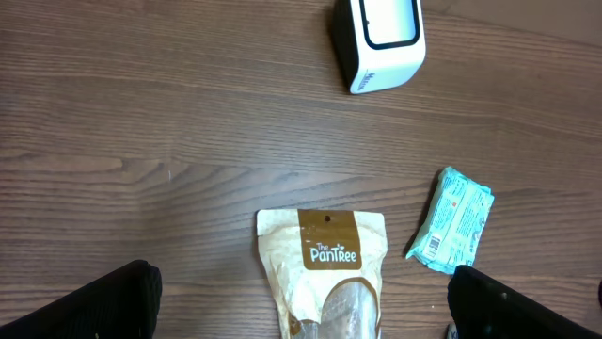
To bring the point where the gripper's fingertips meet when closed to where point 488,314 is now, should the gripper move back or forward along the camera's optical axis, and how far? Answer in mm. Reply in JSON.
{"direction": "back", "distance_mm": 18}

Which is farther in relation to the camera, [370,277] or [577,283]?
[577,283]

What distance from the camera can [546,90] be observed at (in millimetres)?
472

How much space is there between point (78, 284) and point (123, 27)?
0.272 metres

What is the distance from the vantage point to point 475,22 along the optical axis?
1.516ft

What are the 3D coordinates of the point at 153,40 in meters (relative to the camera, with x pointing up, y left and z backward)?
(0.146, 0.168, -0.342)

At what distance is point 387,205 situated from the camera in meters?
0.375

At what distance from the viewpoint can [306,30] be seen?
0.391 m

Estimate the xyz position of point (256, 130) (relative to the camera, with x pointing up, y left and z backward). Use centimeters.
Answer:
(4.6, 5.3, -35.2)

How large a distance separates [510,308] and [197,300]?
0.984 feet

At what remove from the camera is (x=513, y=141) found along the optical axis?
440 mm

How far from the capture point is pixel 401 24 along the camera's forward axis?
336 mm

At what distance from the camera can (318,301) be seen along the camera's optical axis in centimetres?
29.5

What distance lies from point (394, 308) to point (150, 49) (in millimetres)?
406

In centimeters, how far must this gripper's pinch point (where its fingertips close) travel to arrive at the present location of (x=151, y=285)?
4.6

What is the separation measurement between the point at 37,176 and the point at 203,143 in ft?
0.519

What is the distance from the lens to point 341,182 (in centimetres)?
36.6

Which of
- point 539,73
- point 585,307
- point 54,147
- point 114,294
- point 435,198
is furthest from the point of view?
point 539,73

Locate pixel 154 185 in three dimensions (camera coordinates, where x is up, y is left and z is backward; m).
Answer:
(-0.015, 0.153, -0.316)

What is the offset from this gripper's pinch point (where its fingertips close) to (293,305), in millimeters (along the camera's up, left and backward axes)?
(-92, 7, -188)

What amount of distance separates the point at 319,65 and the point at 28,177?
331mm

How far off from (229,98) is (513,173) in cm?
40.1

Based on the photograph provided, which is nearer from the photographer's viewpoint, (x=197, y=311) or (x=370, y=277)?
(x=197, y=311)

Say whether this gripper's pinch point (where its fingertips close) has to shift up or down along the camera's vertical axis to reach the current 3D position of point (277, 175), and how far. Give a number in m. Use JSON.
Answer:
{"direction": "up", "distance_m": 0.028}

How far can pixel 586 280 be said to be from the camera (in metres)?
0.428

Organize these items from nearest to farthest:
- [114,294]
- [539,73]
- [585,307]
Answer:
[114,294] < [585,307] < [539,73]

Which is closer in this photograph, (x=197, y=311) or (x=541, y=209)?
(x=197, y=311)
